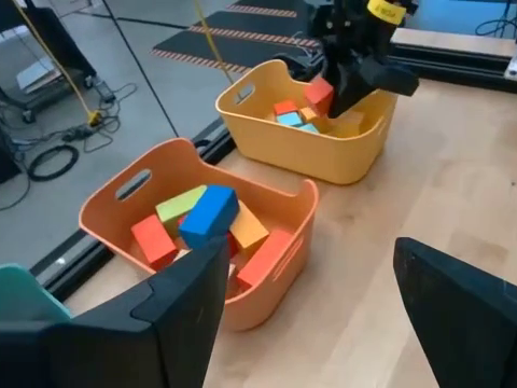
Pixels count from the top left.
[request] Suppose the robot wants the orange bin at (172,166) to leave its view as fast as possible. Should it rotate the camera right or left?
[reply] right
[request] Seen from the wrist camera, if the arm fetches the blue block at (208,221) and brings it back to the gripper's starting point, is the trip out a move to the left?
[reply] yes
